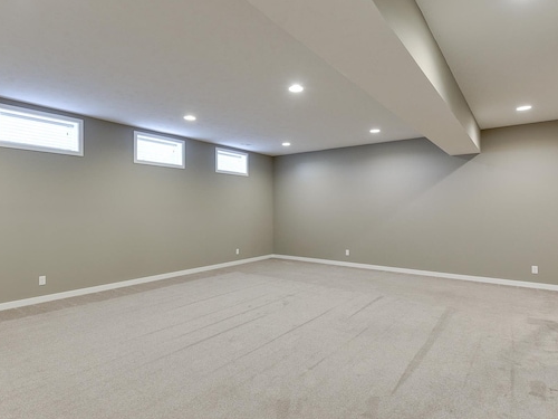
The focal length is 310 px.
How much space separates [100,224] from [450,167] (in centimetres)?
594

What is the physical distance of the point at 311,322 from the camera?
3394 millimetres

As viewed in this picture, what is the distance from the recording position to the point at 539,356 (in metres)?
2.52

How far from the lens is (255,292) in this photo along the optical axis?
15.3 ft

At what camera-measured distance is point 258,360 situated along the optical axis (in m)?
2.55

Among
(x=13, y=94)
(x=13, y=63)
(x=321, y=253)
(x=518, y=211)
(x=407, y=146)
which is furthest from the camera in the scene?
(x=321, y=253)

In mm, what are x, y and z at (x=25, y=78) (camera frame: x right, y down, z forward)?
(-2619, -1347, 3354)

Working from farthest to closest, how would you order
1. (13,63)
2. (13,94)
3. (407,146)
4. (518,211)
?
(407,146) > (518,211) > (13,94) > (13,63)

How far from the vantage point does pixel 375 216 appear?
21.1 feet

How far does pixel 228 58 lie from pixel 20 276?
12.5 ft

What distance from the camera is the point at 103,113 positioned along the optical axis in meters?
4.56

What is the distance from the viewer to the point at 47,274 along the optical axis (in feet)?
14.2

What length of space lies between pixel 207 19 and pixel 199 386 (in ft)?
8.48

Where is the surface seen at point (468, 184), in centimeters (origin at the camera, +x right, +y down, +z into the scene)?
(332, -42, 538)

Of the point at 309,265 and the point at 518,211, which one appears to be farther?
the point at 309,265

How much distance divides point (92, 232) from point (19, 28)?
3018 mm

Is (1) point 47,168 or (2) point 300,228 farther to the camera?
(2) point 300,228

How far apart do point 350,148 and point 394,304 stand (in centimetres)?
381

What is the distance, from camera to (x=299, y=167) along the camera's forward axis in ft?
24.9

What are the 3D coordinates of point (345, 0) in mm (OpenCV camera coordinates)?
(299, -929, 1401)

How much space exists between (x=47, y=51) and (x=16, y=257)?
2712 mm

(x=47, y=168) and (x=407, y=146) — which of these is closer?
(x=47, y=168)

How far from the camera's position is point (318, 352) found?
2.68m
